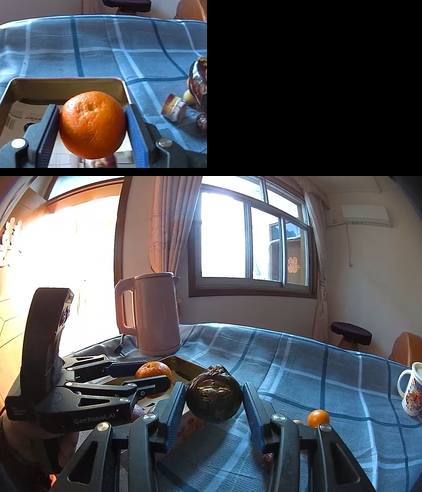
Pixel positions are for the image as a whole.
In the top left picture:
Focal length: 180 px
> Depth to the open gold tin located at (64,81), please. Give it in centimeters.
Close to 23.0 centimeters.
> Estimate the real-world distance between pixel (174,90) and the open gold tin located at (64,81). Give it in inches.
It's about 7.3 inches.
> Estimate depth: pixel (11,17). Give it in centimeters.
117.9 centimeters.
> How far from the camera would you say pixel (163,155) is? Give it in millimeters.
Depth: 76 millimeters.
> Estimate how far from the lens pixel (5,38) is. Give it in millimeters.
Roughly 347 millimeters from the viewpoint.
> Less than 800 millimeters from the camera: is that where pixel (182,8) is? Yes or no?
no
